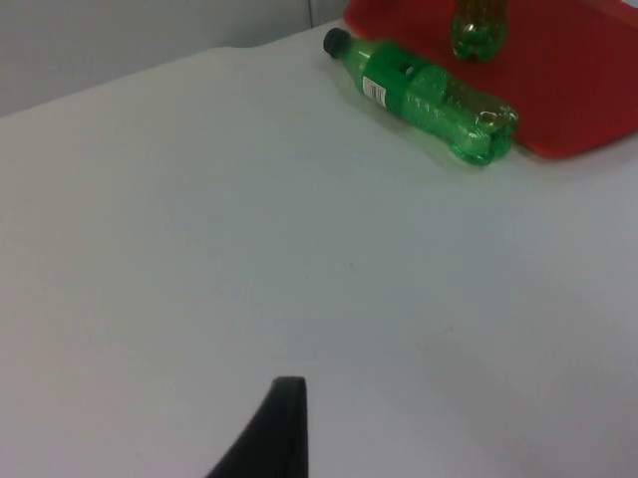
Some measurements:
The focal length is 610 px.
Camera distance of the bottle at pixel (409, 85)? Measure in cm. Reply in plain English. Maybe 57.9cm.
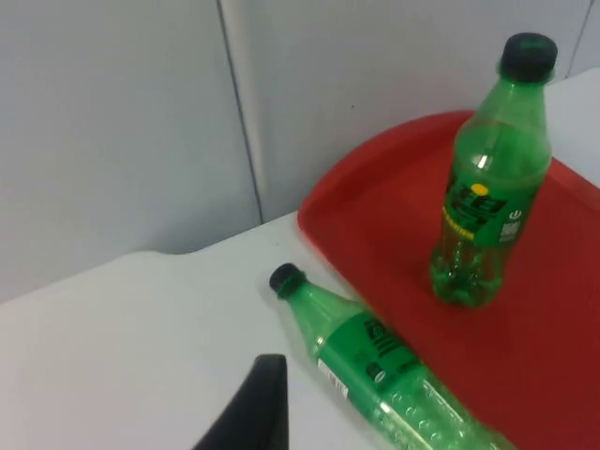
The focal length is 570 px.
Camera distance of the red tray at pixel (519, 358)? Measure in cm. Reply in plain English. Maybe 46.2cm.
